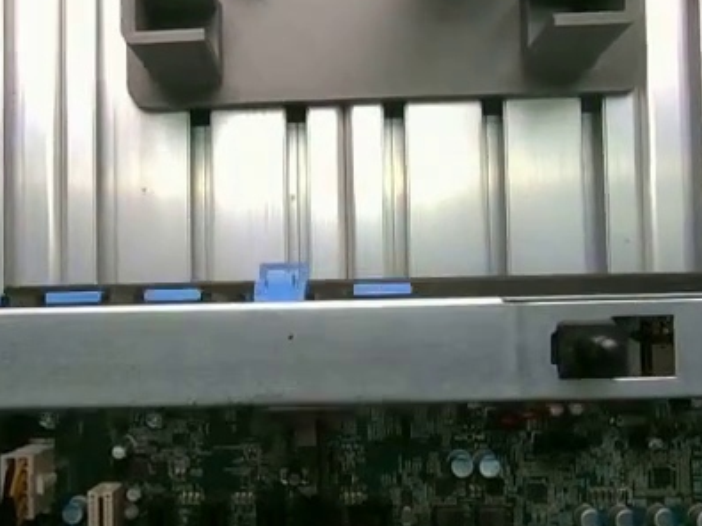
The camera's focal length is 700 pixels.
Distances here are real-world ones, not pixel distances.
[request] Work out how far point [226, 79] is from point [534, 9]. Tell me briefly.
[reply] roughly 4.9 inches
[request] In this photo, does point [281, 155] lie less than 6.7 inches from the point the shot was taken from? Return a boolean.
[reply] False
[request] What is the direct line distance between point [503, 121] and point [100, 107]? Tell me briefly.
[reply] Estimated: 6.5 inches.
